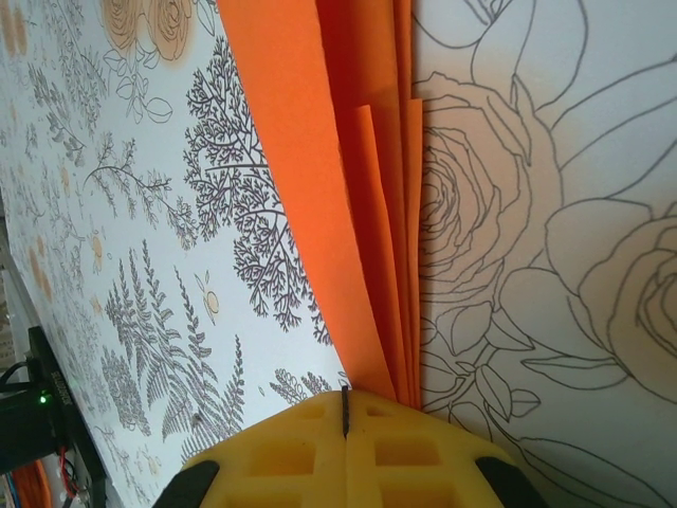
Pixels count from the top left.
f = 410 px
Report the depth value at the surface at 143,493. Measure in cm. Say it as you would aloud. -> Twenty-five centimetres.
Let me know the depth of the surface at 115,40. Measure in cm. Say it as you would aloud. -> Sixteen centimetres.
From the viewpoint of this shot, is the surface at 326,198 under 17 centimetres away? -> Yes.
Is the separation between the surface at 221,182 and the camera under 30 centimetres? -> Yes.
